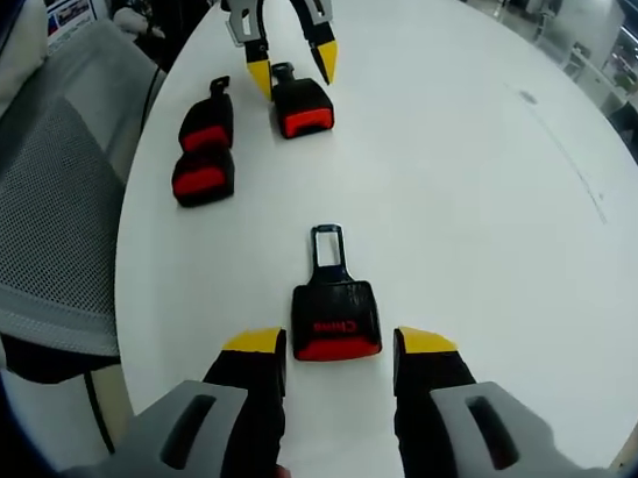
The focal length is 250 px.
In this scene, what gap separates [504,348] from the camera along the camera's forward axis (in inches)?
5.61

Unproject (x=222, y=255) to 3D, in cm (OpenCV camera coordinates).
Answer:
(-7.3, 1.3, 17.9)

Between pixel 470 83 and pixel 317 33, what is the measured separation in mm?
288

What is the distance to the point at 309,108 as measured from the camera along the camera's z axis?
198mm

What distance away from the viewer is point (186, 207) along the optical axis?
0.645ft

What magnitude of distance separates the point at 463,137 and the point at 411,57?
0.670 ft

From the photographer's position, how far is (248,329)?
0.157 meters

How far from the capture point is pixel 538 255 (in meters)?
0.173

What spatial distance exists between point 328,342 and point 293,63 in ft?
1.162

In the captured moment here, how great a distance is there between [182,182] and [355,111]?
0.194m

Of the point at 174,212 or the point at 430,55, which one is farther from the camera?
the point at 430,55

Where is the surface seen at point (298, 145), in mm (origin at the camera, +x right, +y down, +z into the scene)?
(-20, -88, 222)

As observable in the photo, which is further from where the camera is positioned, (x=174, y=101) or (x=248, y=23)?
(x=174, y=101)

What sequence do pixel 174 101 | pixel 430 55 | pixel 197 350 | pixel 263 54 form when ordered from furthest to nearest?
1. pixel 430 55
2. pixel 174 101
3. pixel 263 54
4. pixel 197 350

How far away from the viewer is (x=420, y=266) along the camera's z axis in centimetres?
17.3

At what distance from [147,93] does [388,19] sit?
527mm

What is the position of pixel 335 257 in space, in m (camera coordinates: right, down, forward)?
(0.012, 0.013, 0.174)

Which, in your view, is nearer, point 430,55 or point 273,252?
point 273,252

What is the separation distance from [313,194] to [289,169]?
35mm

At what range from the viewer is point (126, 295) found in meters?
0.162

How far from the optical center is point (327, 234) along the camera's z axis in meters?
0.181

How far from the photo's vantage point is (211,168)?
172 millimetres

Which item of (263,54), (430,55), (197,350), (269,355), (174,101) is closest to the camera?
(269,355)
